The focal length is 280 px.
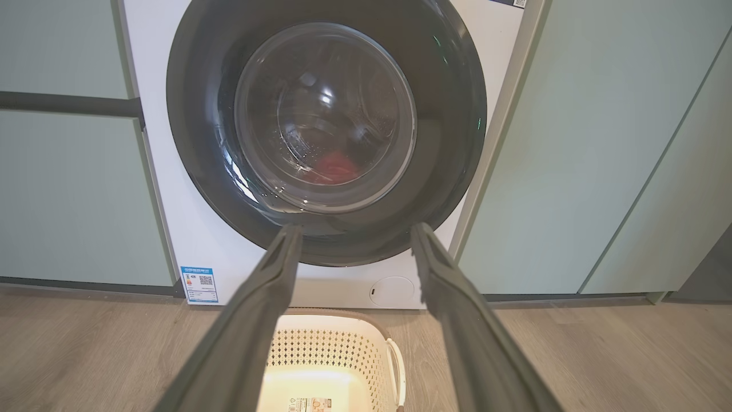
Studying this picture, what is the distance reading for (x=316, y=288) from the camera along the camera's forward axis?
0.67 m

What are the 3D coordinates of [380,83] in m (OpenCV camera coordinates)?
(0.028, -0.190, 0.463)

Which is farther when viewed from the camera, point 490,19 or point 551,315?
point 551,315

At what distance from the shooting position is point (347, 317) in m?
0.55

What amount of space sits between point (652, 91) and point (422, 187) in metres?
0.50

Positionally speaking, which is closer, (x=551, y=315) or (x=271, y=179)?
(x=271, y=179)

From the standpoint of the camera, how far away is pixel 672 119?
0.56 metres

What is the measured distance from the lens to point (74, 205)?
0.53 metres

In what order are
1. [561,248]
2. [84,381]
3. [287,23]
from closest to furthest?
[287,23] → [84,381] → [561,248]

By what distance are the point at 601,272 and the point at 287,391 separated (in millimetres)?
864

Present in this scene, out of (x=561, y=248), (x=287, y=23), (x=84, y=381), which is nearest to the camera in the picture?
(x=287, y=23)

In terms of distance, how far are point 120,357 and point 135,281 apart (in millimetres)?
160

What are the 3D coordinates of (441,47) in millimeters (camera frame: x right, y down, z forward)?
(111, -216, 398)

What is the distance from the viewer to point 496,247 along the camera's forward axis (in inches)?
26.17

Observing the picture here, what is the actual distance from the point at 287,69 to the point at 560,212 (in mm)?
652

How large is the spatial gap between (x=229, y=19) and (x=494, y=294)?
0.83 meters

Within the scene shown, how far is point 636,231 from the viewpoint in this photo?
70.0cm

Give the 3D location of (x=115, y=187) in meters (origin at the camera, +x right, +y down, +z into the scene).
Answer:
(-0.472, -0.020, 0.518)

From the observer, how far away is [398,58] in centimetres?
43.2

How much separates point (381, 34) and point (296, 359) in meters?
0.62

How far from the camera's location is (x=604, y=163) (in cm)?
58.8

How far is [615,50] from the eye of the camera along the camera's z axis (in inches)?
18.78

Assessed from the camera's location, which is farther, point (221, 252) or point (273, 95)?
point (221, 252)
